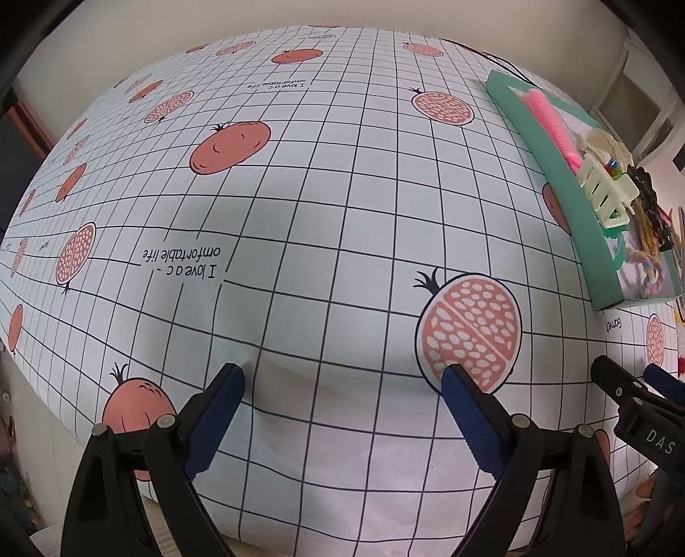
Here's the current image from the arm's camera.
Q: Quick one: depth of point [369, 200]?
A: Roughly 15cm.
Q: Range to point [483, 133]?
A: I'd estimate 18cm.
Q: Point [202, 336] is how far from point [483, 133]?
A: About 27cm apart.
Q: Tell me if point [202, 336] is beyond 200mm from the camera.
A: Nope
